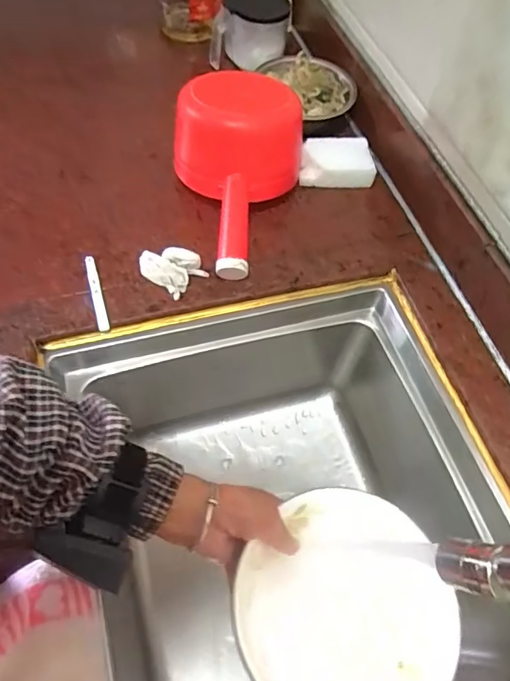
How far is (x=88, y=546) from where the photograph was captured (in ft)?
1.177

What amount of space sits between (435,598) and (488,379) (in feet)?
0.806

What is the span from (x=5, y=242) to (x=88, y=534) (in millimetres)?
407

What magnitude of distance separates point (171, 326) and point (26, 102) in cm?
58.0

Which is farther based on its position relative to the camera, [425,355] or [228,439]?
[228,439]

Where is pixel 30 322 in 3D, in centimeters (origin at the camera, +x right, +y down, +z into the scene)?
(-24.7, -2.0, 54.0)

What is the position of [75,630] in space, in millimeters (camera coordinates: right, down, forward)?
(-141, 228, 386)

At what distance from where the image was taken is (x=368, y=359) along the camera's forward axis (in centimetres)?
72.8

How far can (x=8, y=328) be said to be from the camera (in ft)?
1.762

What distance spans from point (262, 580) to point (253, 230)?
40.1 centimetres

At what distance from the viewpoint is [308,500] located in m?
0.444

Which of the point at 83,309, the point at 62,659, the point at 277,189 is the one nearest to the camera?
the point at 62,659

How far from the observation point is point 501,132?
45.7cm

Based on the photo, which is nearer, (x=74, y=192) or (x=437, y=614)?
(x=437, y=614)

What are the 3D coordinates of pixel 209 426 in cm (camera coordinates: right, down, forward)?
(-6.7, 12.7, 72.1)

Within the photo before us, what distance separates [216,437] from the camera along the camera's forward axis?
2.361 feet

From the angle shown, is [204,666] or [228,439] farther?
[228,439]

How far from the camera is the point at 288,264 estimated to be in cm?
60.8

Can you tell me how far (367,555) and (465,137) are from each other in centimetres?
42.2

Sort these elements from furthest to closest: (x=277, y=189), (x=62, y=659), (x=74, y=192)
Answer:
1. (x=74, y=192)
2. (x=277, y=189)
3. (x=62, y=659)

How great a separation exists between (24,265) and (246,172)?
289mm

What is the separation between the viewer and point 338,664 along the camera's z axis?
0.384 metres

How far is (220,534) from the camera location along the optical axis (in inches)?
15.69
